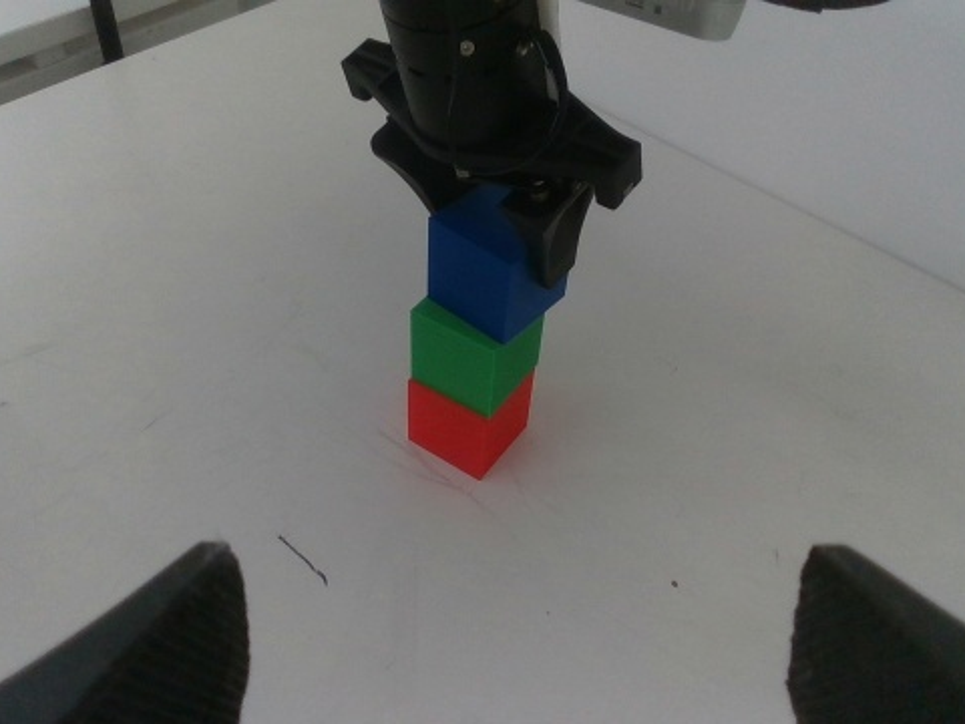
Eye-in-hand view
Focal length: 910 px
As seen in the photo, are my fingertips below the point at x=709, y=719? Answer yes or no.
no
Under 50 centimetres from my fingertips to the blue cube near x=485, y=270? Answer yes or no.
yes
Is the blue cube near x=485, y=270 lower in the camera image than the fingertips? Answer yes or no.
no
